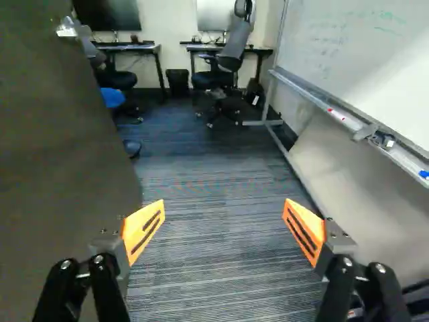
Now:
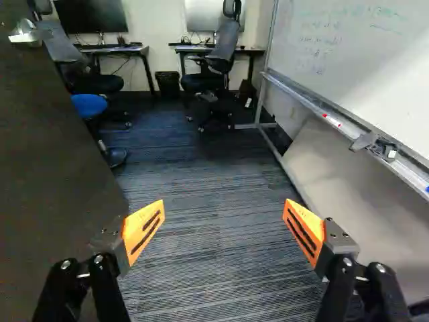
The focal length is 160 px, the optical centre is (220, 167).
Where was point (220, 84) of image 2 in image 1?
[230, 81]
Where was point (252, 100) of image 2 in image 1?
[259, 98]
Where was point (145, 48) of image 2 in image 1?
[157, 46]
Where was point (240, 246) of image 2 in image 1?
[247, 231]
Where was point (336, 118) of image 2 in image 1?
[340, 112]
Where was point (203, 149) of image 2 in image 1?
[212, 143]
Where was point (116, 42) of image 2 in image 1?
[129, 40]
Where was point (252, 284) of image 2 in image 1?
[257, 265]
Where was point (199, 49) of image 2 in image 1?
[209, 48]
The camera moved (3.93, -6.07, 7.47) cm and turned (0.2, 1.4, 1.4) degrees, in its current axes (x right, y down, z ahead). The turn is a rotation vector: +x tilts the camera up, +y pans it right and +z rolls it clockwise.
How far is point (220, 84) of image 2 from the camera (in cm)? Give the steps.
Same point in image 1: (230, 81)
Lens distortion: small
Corrected for the turn = (230, 81) rotated by (-0.2, -1.4, -1.4) degrees = (224, 82)
Disparity in x = 224 - 220 = 4 px, too small to triangulate
Depth ~ 167.9 cm
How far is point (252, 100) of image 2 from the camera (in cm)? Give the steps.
Same point in image 1: (259, 98)
Lens distortion: small
Corrected for the turn = (259, 98) rotated by (-0.2, -1.4, -1.4) degrees = (253, 98)
Disparity in y = 98 - 100 = -2 px, too small to triangulate
Depth ~ 250.9 cm
